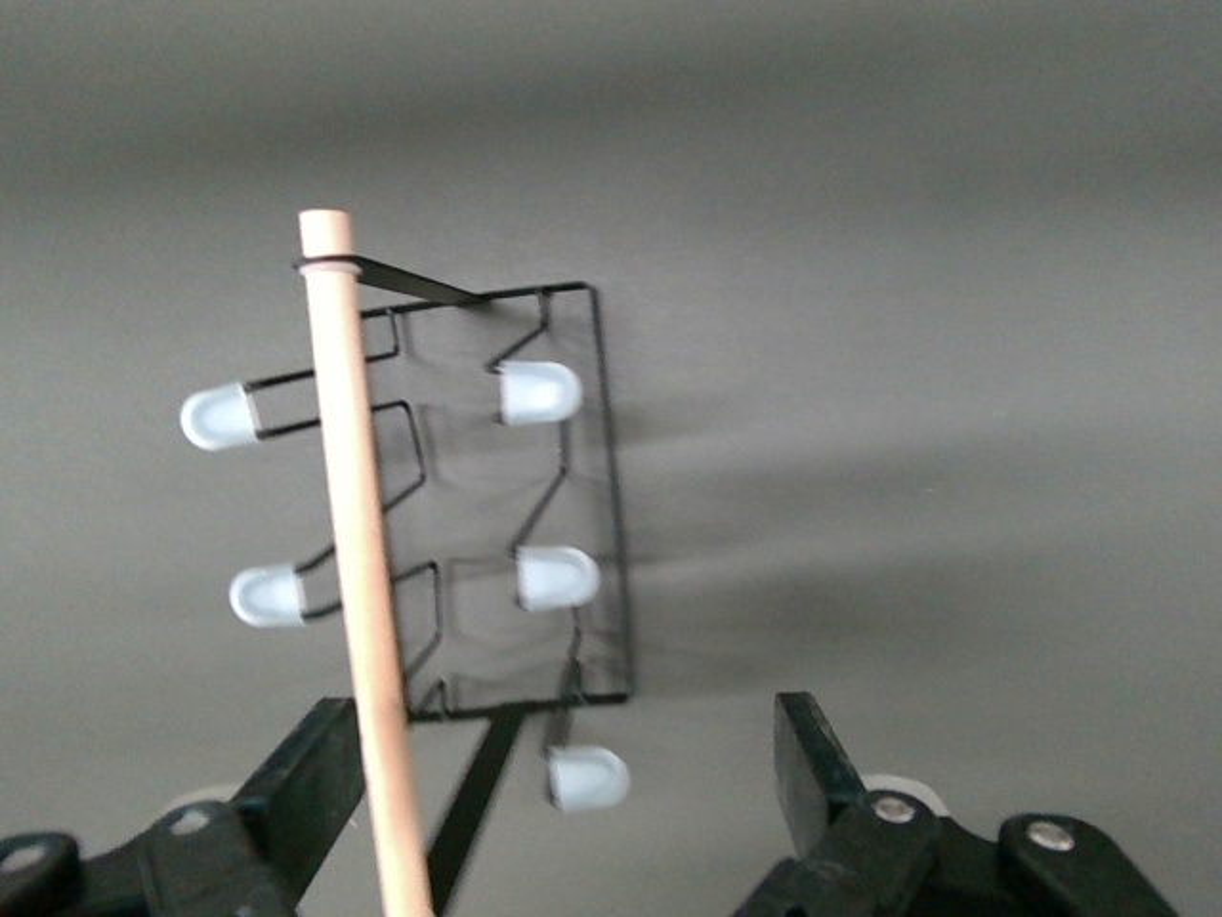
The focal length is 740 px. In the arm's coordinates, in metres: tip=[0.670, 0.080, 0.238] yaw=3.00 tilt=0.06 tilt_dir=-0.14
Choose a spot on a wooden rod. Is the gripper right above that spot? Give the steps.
Wooden rod: at (350, 453)
Going straight down, the gripper lands at: (626, 543)
Gap right in the image: about -0.065 m
Gap up in the image: about 0.064 m
Image right, in the arm's axes = (cos(yaw), sin(yaw)) = (cos(3.00), sin(3.00)) = (-0.990, 0.141)
Image up, in the arm's axes = (-sin(yaw), cos(yaw)) = (-0.141, -0.990)
Move = gap right * image right + gap up * image up = -0.065 * (-0.990, 0.141) + 0.064 * (-0.141, -0.990) = (0.055, -0.073) m
New position = tip + move = (0.670, 0.080) + (0.055, -0.073) = (0.725, 0.007) m
Length of the move = sqrt(0.055^2 + (-0.073)^2) = 0.091 m
Lined up (within 0.02 m)? 0.091 >= 0.02, so no
